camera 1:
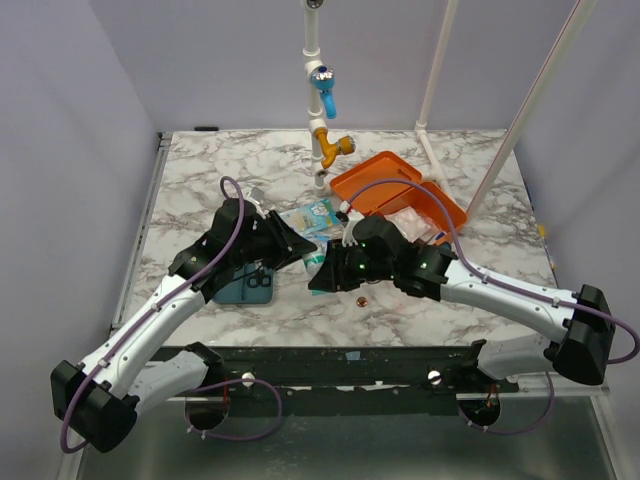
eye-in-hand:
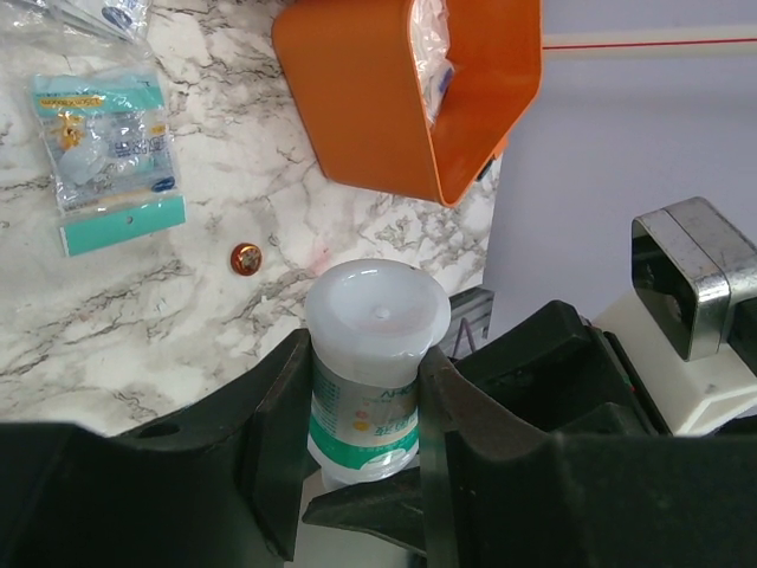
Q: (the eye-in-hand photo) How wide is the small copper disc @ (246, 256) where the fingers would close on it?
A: ~2.5 centimetres.
